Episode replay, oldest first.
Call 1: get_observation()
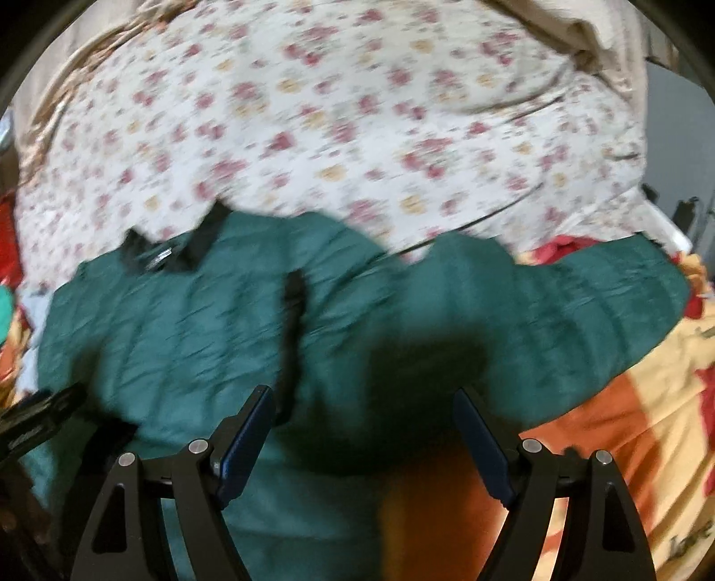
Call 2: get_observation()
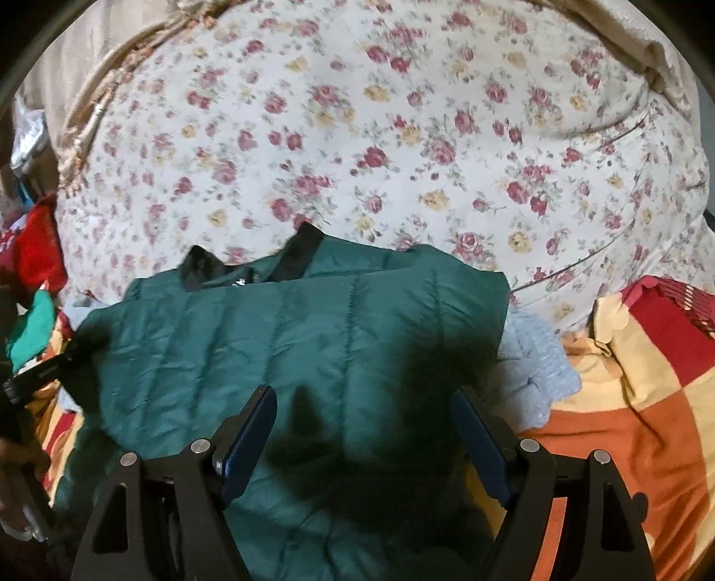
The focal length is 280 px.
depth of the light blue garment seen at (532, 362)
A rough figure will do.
20cm
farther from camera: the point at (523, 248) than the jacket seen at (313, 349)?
yes
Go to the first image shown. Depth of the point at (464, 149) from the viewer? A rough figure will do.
28cm
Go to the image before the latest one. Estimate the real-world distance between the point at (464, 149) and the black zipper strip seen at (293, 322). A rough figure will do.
29cm
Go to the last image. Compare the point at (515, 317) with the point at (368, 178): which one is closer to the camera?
the point at (515, 317)
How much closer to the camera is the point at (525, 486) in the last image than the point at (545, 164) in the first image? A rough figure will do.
21cm
